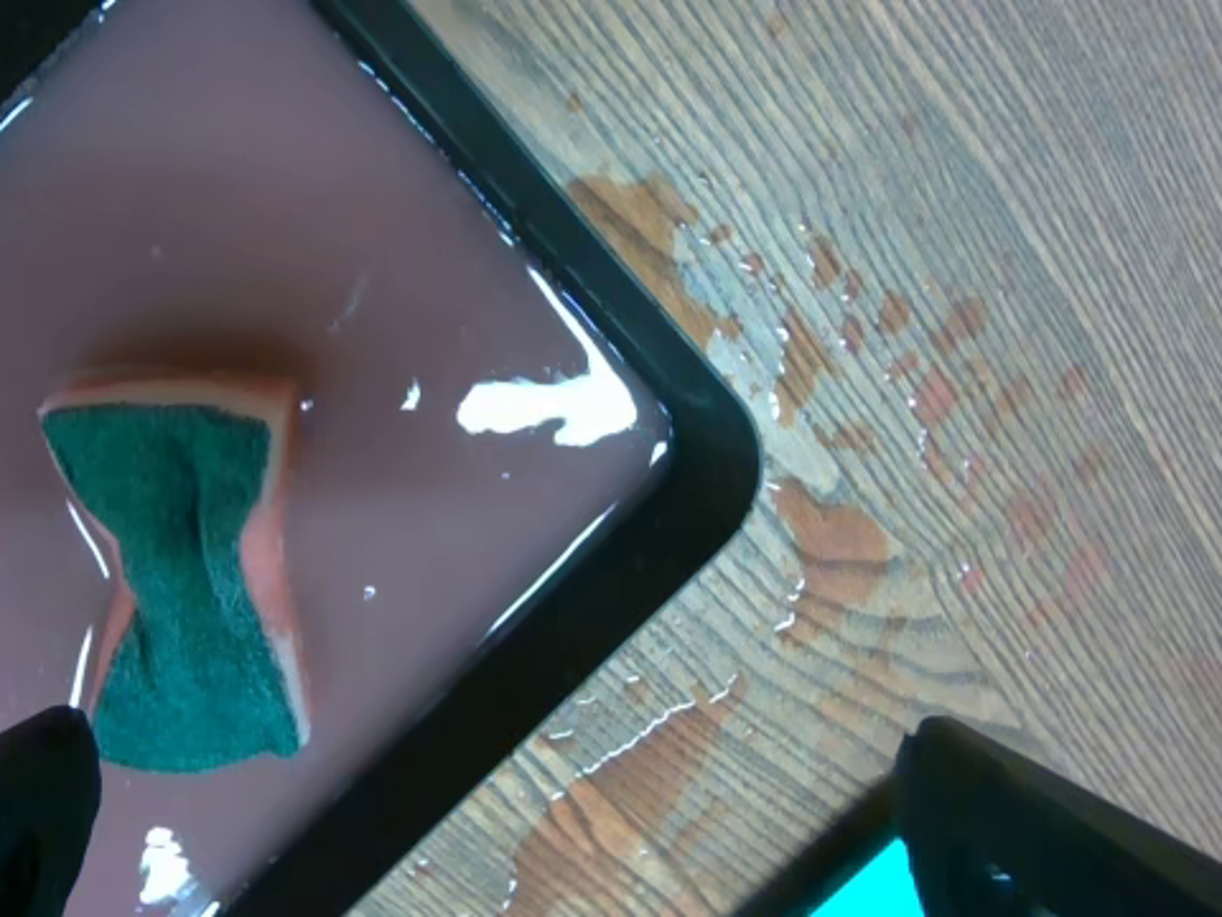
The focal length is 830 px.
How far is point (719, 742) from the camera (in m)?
0.268
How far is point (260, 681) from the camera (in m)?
0.196
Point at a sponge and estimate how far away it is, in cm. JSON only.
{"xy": [166, 441], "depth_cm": 17.7}
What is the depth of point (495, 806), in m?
0.255
